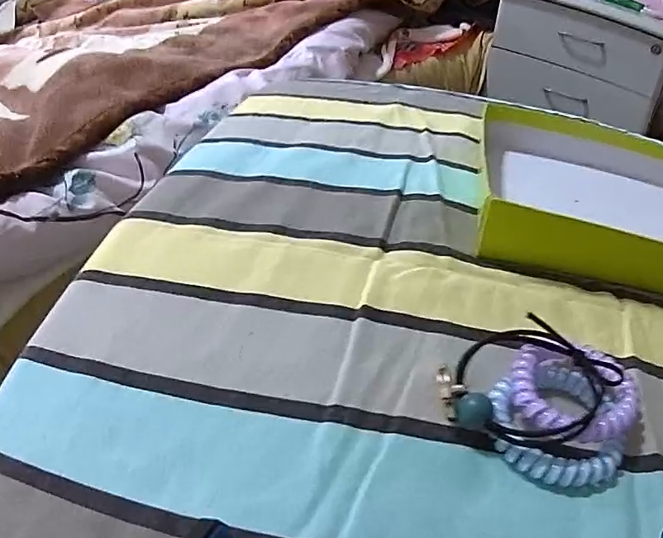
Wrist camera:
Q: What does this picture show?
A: It shows a table with a striped cloth holding coiled hair ties and an open box, with a bed and a drawer unit behind it.
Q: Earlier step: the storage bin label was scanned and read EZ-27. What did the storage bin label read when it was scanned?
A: The label read EZ-27.
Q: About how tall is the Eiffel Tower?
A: About 330 metres
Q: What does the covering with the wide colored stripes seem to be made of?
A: Fabric
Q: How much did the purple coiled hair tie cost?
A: The photo can't tell us what it cost.
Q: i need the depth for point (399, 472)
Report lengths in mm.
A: 154
